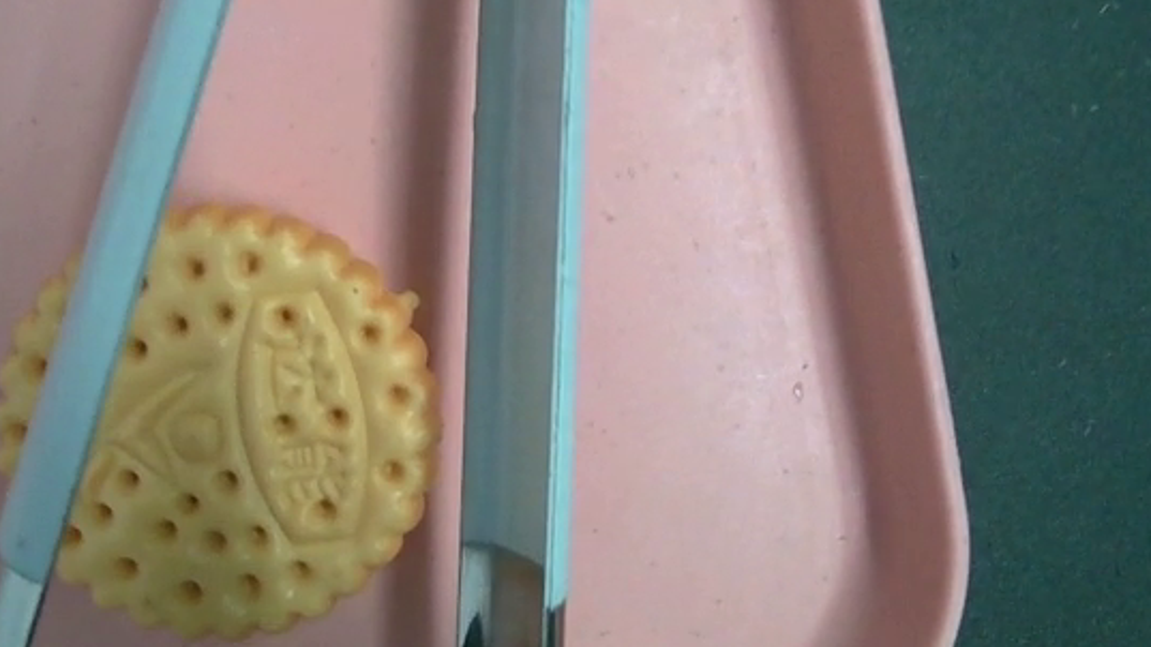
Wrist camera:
Prompt: For my lab report, what is the width of the yellow cookie seen at (x=260, y=470)?
Options: 13 cm | 4 cm | 8 cm | 5 cm
Response: 4 cm

